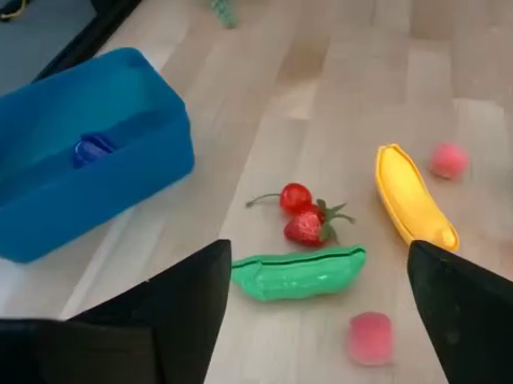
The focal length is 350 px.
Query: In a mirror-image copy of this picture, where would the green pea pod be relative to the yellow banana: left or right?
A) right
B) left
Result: A)
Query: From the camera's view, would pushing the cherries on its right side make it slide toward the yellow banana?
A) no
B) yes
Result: A)
